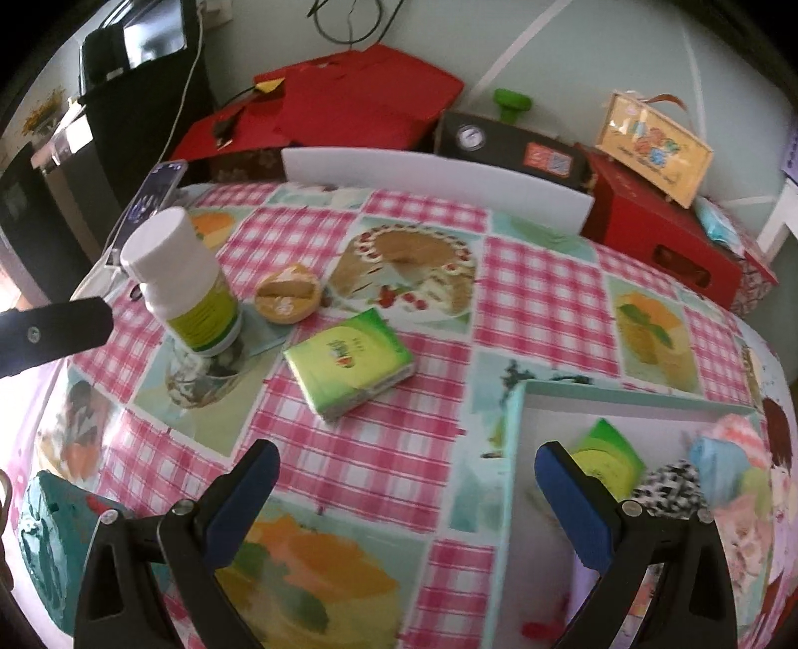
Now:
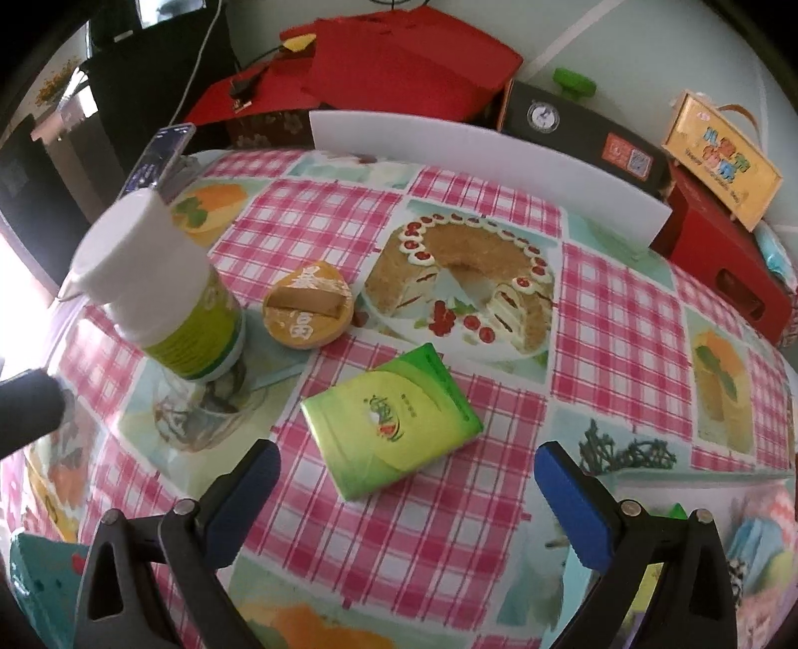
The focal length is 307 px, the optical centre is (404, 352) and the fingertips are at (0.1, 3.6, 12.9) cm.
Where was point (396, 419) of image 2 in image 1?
[350, 353]
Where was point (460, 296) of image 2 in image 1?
[400, 281]
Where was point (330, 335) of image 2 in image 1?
[305, 310]
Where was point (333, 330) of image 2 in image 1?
[307, 306]
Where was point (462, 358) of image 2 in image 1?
[401, 321]
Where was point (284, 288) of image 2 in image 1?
[269, 282]
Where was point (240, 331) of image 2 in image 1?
[238, 316]
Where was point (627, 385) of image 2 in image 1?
[546, 334]
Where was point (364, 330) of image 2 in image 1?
[330, 309]
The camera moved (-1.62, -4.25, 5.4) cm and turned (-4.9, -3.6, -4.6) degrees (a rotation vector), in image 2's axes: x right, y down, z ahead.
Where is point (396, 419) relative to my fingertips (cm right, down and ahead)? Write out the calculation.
In image 1: (350, 353)
Lens distortion: small
Without the rotation = (350, 353) rotated by (4.9, 3.6, 4.6) degrees = (371, 323)
Parallax in y = 323 - 419 = -96 px
Pixels from centre = 323 - 352 = -29 px
Depth = (focal length * move down - pixels from centre * move ahead) / parallax = (307 * (-4.25) - (-29) * 5.4) / (-96) = (-1304.75 - (-156.6)) / (-96) = -1148.15 / (-96) = 12.0 cm
Right of the camera = (x - centre x) * depth / focal length = (396 - 404) * 12.0 / 307 = -0.3 cm
Down from the camera = (y - centre y) * depth / focal length = (419 - 352) * 12.0 / 307 = 2.6 cm
From the fingertips = (right, down, depth) - fingertips = (-0.3, 2.6, 12.0) - (0.1, 3.6, 12.9) = (-0.4, -1.0, -0.9) cm
Between the fingers? maybe
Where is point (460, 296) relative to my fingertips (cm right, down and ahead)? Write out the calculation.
In image 1: (400, 281)
Lens distortion: small
Without the rotation = (400, 281) rotated by (4.9, 3.6, 4.6) degrees = (426, 253)
Parallax in y = 253 - 296 = -43 px
Pixels from centre = 253 - 352 = -99 px
Depth = (focal length * move down - pixels from centre * move ahead) / parallax = (307 * (-4.25) - (-99) * 5.4) / (-43) = (-1304.75 - (-534.6)) / (-43) = -770.15 / (-43) = 17.9 cm
Right of the camera = (x - centre x) * depth / focal length = (460 - 404) * 17.9 / 307 = 3.3 cm
Down from the camera = (y - centre y) * depth / focal length = (296 - 352) * 17.9 / 307 = -3.3 cm
From the fingertips = (right, down, depth) - fingertips = (3.3, -3.3, 17.9) - (0.1, 3.6, 12.9) = (3.2, -6.9, 5.0) cm
Between the fingers? no
